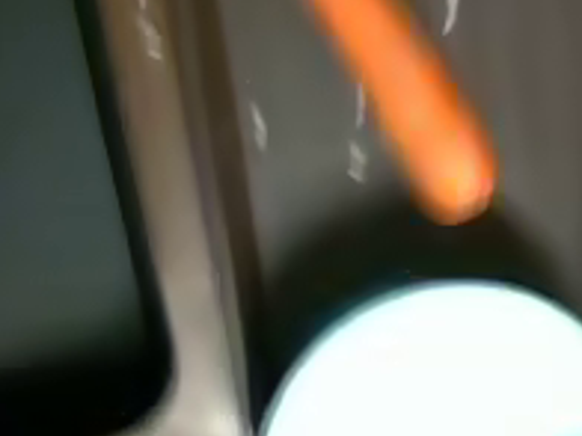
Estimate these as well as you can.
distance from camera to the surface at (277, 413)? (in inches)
The distance from the camera to the surface at (277, 413) is 11.7 inches.
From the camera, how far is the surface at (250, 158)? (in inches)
The camera sees the surface at (250, 158) at a depth of 12.5 inches.
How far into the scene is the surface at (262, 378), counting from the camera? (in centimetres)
From the viewpoint of this photo, the surface at (262, 378) is 33.2 centimetres away.
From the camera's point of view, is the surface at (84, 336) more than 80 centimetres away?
Nope
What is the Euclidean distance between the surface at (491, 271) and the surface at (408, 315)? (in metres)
The direct distance between the surface at (491, 271) and the surface at (408, 315) works out to 0.038 metres.
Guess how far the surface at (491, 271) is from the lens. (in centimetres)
Measured from the camera, the surface at (491, 271) is 33.6 centimetres away.
